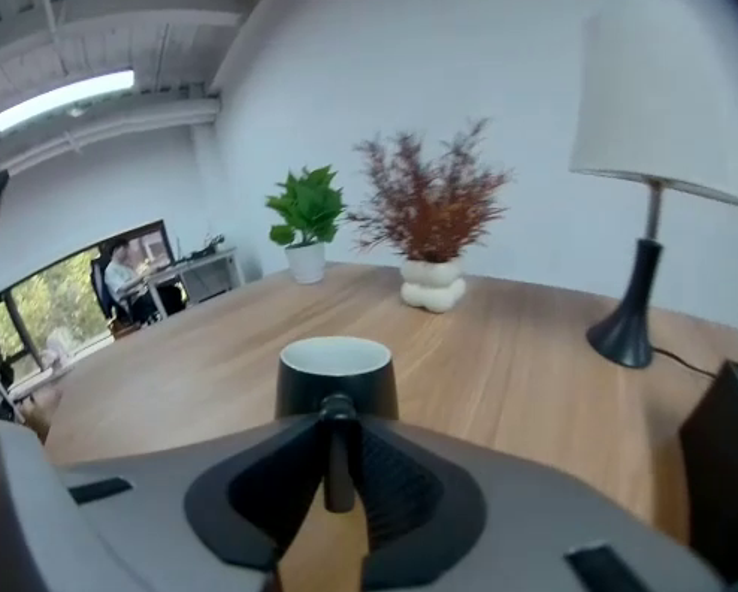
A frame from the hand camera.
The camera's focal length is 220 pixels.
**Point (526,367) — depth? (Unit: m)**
0.23 meters

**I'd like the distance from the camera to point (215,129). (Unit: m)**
2.22 meters

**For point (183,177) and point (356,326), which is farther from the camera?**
Point (183,177)

